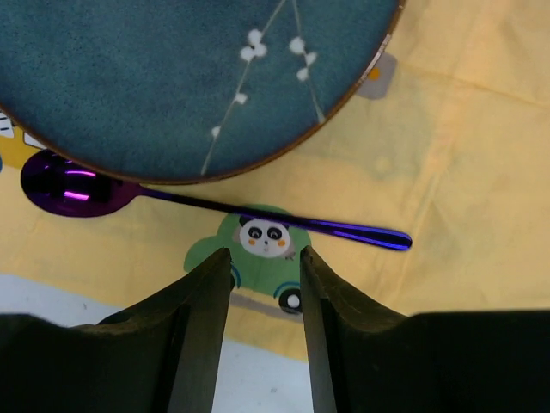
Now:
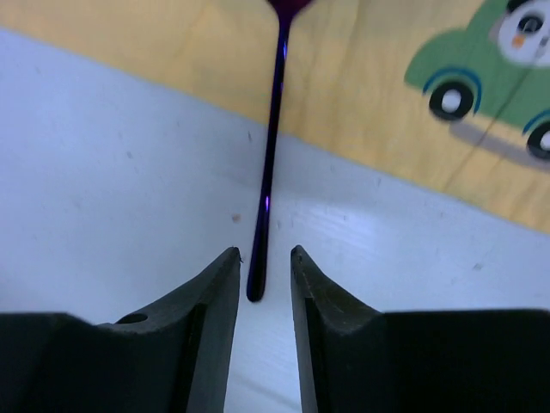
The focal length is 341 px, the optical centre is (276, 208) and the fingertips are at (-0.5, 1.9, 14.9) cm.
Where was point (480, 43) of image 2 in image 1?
[229, 243]
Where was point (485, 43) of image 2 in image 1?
[232, 242]
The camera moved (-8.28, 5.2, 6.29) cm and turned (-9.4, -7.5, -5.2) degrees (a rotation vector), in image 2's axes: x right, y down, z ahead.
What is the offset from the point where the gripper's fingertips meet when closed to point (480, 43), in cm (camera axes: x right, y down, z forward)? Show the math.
In image 1: (229, 243)
Lens distortion: small
Corrected for the turn = (229, 243) rotated by (9.4, 7.5, 5.2) degrees = (274, 185)
Disparity in x = 274 - 480 = -206 px
Pixels from centre = 274 - 276 = -2 px
Depth = (focal length · move right - pixels from centre · move ahead) / disparity = (341 · (-8.28) - (-2) · 6.29) / (-206) = (-2823.48 - (-12.58)) / (-206) = -2810.9 / (-206) = 13.6 cm
Right of the camera ≈ 8.3 cm
Down from the camera ≈ -6.7 cm
Offset = (right, down, depth) - fingertips = (8.3, -6.7, 13.6) - (-0.5, 1.9, 14.9) = (8.8, -8.6, -1.3) cm
Between the fingers? no
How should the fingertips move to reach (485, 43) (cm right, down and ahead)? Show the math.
In image 1: (232, 242)
Lens distortion: small
Corrected for the turn = (232, 242) rotated by (9.4, 7.5, 5.2) degrees = (277, 184)
Disparity in x = 277 - 485 = -208 px
Pixels from centre = 277 - 276 = 1 px
Depth = (focal length · move right - pixels from centre · move ahead) / disparity = (341 · (-8.28) - 1 · 6.29) / (-208) = (-2823.48 - 6.29) / (-208) = -2829.77 / (-208) = 13.6 cm
Right of the camera ≈ 8.5 cm
Down from the camera ≈ -6.7 cm
Offset = (right, down, depth) - fingertips = (8.5, -6.7, 13.6) - (-0.5, 1.9, 14.9) = (9.0, -8.6, -1.3) cm
Between the fingers? no
